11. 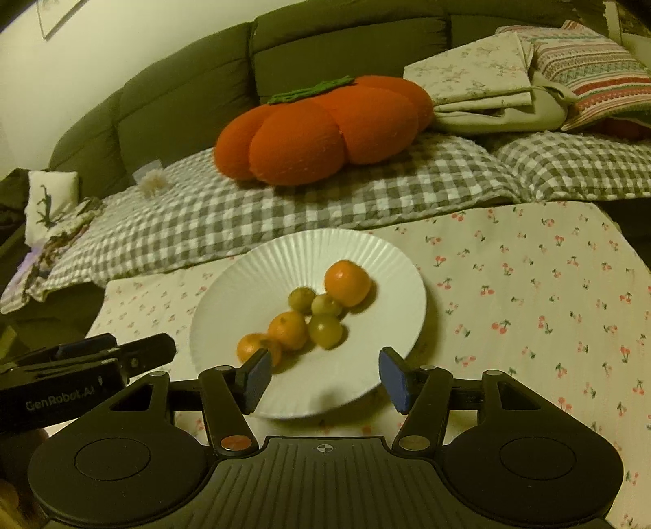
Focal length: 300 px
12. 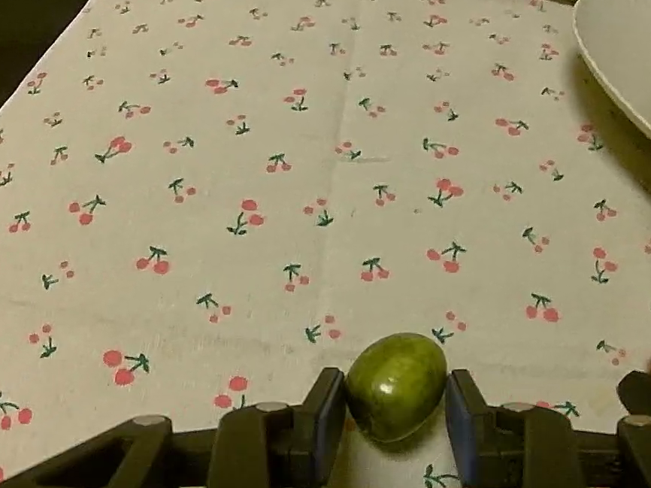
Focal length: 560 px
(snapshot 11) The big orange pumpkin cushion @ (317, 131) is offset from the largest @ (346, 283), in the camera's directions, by 0.028 m to the left, 0.185 m up and 0.084 m forward.
